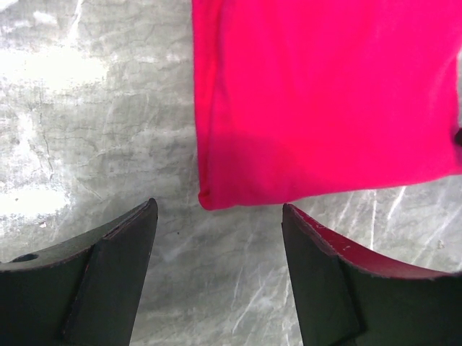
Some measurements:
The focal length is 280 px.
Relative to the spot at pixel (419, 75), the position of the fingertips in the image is lower.
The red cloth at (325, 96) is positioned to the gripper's right.
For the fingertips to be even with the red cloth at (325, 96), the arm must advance 3 inches.
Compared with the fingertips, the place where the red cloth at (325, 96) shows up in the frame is higher.
